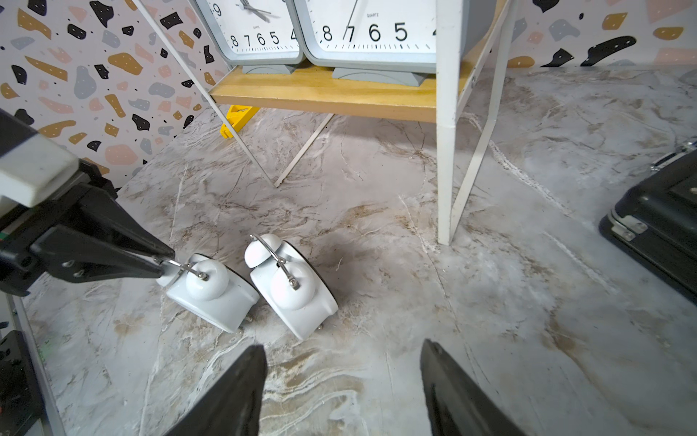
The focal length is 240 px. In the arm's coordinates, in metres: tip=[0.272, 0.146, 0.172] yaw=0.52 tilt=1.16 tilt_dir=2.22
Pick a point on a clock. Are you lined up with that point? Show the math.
Clock: at (250, 26)
Going straight down, the gripper lands at: (396, 397)
Gap right in the picture ≈ -0.091 m
Gap up in the picture ≈ 0.285 m
Picture right, in the arm's axes = (cos(yaw), sin(yaw)) = (cos(0.52), sin(0.52)) = (0.868, 0.497)
Picture up, in the arm's axes = (-sin(yaw), cos(yaw)) = (-0.497, 0.868)
Move = gap right × picture right + gap up × picture up = -0.091 × (0.868, 0.497) + 0.285 × (-0.497, 0.868) = (-0.221, 0.202) m
Goal = tip + move = (0.272, 0.146) + (-0.221, 0.202) = (0.051, 0.348) m
Distance to move = √((-0.221)² + 0.202²) = 0.299 m
Lined up (within 0.02 m)? 0.299 ≥ 0.02, so no
